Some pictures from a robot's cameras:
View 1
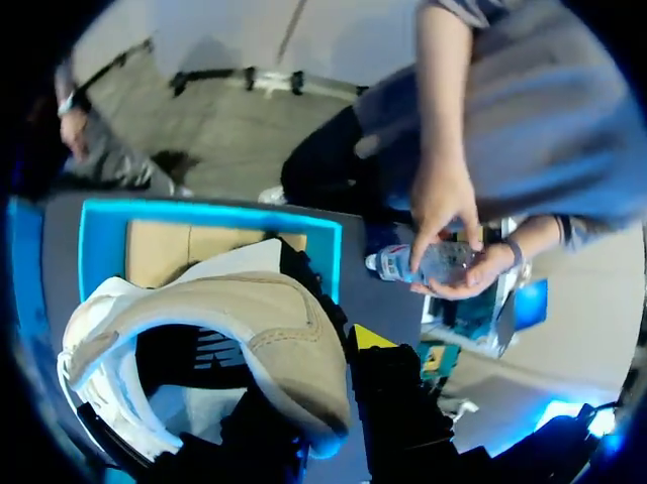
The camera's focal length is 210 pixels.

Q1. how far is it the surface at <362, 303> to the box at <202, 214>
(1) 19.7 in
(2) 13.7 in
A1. (2) 13.7 in

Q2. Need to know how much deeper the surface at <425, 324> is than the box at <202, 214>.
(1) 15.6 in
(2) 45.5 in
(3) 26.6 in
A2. (2) 45.5 in

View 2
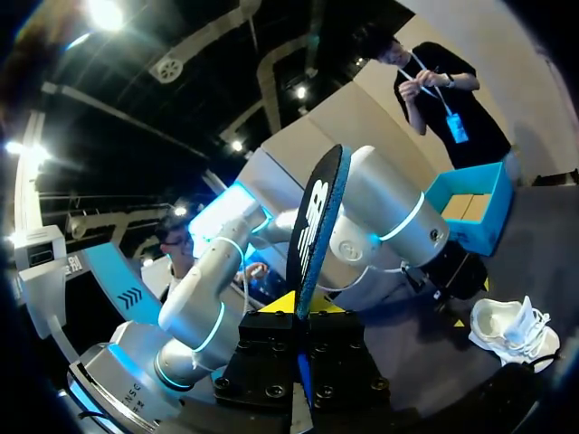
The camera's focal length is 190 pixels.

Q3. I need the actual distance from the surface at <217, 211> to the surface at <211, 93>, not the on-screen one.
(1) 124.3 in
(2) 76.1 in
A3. (1) 124.3 in

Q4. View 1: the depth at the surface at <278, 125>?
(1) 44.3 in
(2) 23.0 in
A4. (1) 44.3 in

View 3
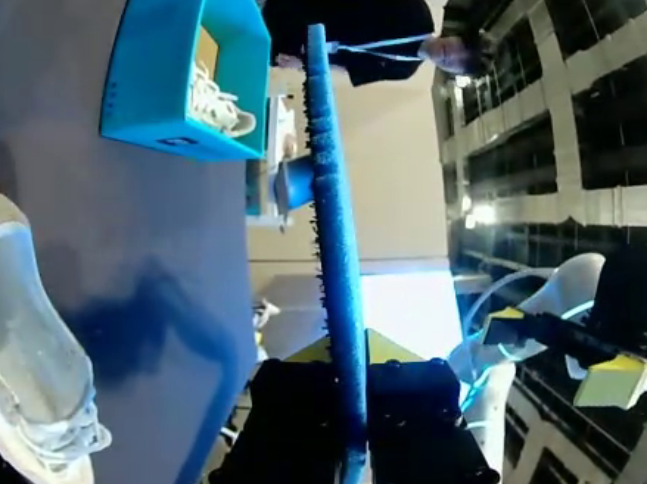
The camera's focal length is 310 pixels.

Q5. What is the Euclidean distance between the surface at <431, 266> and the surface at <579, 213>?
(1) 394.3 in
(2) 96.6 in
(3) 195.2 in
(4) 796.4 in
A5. (2) 96.6 in

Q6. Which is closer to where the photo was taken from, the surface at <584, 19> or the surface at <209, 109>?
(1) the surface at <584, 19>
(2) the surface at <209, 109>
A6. (2) the surface at <209, 109>

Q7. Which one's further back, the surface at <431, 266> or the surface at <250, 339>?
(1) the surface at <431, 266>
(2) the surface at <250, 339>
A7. (1) the surface at <431, 266>

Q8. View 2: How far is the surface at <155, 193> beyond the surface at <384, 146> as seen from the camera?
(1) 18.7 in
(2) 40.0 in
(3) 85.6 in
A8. (3) 85.6 in

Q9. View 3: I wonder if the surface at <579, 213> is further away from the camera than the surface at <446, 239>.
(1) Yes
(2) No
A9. (1) Yes

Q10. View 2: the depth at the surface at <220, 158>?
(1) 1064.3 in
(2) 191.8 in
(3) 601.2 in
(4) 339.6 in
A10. (2) 191.8 in

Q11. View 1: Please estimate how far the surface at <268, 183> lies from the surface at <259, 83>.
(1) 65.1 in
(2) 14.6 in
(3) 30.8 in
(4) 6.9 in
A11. (3) 30.8 in

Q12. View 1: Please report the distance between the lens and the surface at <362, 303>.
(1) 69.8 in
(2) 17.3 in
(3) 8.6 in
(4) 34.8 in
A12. (2) 17.3 in

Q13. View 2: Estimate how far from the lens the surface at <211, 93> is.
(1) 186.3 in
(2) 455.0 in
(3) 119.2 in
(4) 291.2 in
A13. (3) 119.2 in

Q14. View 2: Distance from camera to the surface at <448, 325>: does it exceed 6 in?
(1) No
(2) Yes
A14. (2) Yes

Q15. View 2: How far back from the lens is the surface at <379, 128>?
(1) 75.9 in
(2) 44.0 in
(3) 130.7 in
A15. (1) 75.9 in

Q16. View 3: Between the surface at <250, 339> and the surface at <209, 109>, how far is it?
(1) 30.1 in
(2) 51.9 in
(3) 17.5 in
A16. (1) 30.1 in

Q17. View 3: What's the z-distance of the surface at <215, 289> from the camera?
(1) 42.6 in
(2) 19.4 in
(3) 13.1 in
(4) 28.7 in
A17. (4) 28.7 in

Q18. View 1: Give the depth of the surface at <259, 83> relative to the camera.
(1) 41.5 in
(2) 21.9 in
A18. (1) 41.5 in

